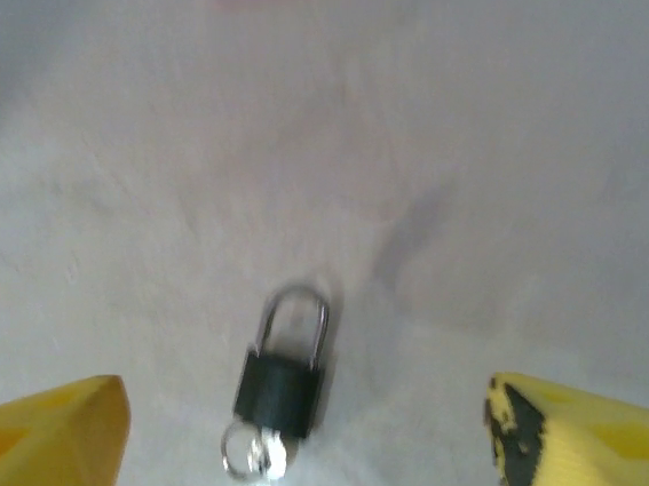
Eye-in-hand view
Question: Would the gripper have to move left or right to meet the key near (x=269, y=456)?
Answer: left

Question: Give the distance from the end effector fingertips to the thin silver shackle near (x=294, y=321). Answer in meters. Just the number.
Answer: 0.095

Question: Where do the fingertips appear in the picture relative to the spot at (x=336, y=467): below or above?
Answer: above

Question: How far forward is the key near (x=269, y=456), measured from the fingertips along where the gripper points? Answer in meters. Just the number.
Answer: 0.055

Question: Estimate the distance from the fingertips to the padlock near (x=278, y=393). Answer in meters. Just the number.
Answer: 0.085

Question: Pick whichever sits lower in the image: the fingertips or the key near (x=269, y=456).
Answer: the key near (x=269, y=456)

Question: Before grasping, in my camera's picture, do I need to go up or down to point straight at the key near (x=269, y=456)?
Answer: down

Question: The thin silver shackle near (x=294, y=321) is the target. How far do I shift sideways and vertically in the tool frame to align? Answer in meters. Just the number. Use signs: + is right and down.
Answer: (-0.003, 0.045)

